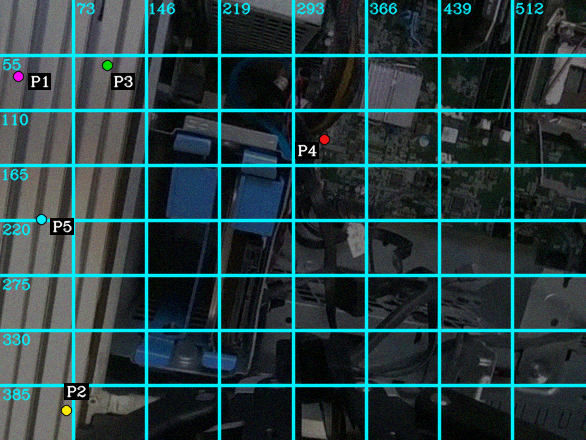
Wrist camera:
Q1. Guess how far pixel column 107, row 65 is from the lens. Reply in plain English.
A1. Pixel column 107, row 65 is at a depth of 34.0 cm.

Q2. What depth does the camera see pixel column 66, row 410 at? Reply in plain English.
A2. The scene depth at pixel column 66, row 410 is 37.1 cm.

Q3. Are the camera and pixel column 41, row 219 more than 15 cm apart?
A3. yes

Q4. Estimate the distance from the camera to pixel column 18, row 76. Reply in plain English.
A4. The distance from the camera to pixel column 18, row 76 is 32.8 cm.

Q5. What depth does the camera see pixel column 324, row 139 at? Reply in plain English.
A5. From the look of it, pixel column 324, row 139 is 34.7 cm from the camera.

